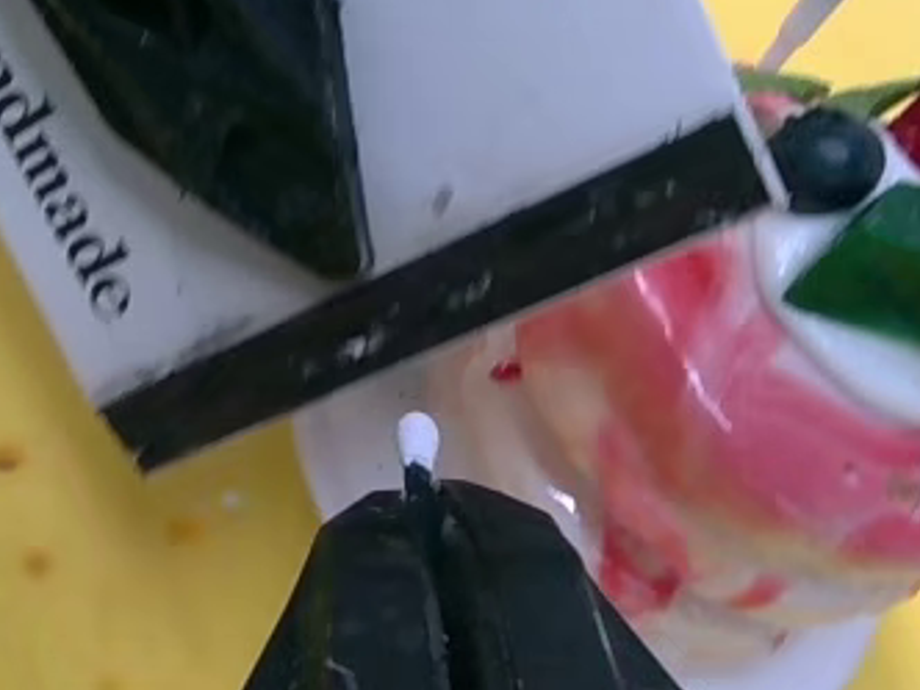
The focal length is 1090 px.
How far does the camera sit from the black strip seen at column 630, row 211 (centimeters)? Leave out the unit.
10.4
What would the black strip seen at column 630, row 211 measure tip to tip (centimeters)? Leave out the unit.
7.7
